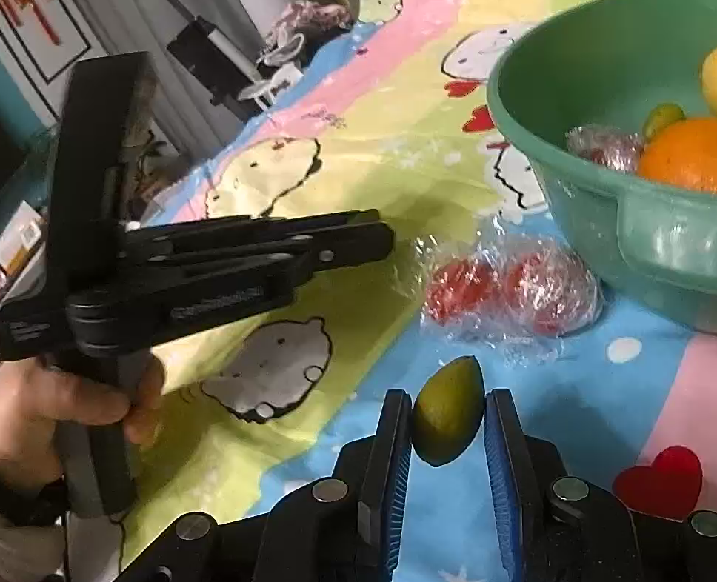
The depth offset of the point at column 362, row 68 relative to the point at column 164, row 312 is 374 mm.
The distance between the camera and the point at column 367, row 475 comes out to 86 mm.
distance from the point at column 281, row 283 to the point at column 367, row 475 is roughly 92 mm
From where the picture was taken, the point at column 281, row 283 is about 164 mm away.
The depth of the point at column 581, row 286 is 149 mm.
